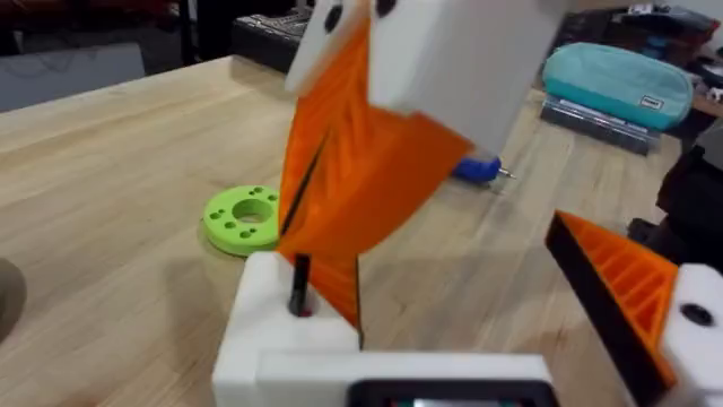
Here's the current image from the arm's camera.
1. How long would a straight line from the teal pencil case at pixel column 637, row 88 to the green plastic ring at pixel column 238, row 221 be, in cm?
69.9cm
